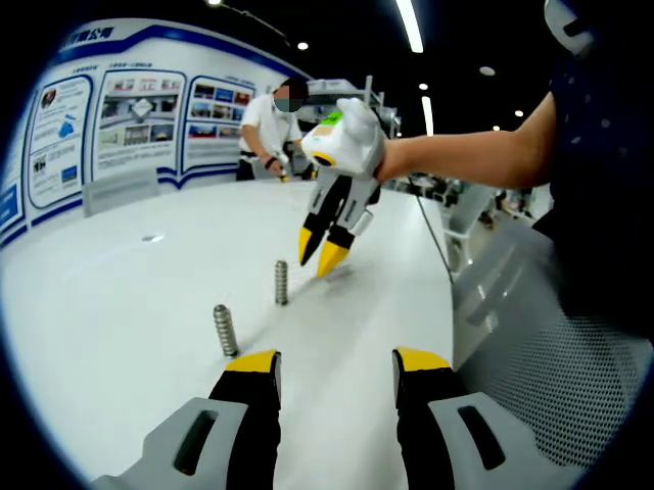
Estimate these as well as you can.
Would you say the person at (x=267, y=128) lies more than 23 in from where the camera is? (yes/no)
Yes
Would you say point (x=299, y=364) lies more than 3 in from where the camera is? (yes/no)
Yes
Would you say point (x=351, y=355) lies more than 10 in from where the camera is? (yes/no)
No
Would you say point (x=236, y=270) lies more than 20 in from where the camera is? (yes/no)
No
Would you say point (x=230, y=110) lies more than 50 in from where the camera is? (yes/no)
Yes
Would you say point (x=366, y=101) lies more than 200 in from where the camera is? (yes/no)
No
